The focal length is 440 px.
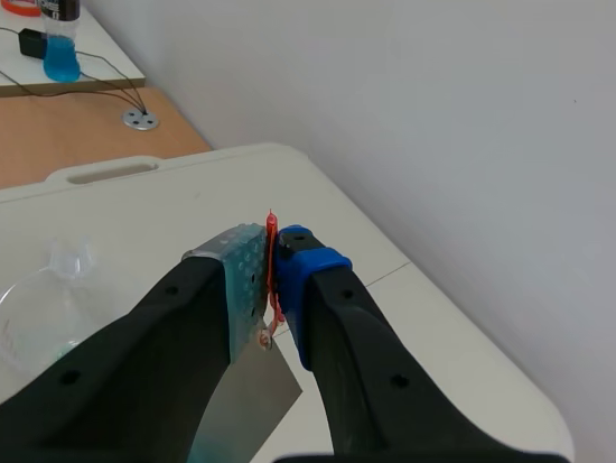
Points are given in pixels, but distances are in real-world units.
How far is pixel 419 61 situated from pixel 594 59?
204 millimetres

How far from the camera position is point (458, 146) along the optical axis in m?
0.569

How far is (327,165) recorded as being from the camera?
0.745m

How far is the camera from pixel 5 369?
0.332m

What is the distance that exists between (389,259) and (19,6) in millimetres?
1116

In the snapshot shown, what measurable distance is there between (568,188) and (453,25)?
0.777ft

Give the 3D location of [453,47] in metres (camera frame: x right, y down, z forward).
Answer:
(0.178, -0.226, 0.533)

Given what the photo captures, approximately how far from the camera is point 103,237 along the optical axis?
44.6 cm

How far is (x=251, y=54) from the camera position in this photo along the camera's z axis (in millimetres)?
791

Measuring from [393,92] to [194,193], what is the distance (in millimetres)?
308

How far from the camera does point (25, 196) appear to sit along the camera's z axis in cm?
44.3

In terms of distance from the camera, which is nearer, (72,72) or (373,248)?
(373,248)

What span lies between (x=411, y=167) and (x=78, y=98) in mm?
733

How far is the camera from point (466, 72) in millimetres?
531

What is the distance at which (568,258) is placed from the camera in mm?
511

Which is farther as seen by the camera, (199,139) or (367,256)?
(199,139)

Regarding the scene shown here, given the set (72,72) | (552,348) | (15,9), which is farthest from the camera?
(15,9)

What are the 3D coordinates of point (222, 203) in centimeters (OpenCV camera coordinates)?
(-10.4, -3.4, 53.7)

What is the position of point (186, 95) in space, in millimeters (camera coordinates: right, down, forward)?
(-272, -303, 984)

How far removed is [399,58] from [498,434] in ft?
1.546

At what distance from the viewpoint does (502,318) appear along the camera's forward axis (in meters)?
0.596

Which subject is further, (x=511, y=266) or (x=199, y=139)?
(x=199, y=139)

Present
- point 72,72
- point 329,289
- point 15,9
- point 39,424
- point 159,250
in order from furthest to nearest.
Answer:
point 15,9
point 72,72
point 159,250
point 329,289
point 39,424
